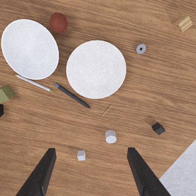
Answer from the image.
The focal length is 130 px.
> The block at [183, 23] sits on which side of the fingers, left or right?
right
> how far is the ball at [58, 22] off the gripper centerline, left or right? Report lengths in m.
left 0.07 m
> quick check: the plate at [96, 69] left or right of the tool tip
right
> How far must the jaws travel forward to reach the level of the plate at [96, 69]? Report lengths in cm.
29 cm
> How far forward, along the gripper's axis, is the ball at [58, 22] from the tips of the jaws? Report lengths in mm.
236 mm
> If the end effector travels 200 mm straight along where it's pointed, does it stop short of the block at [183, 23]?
yes
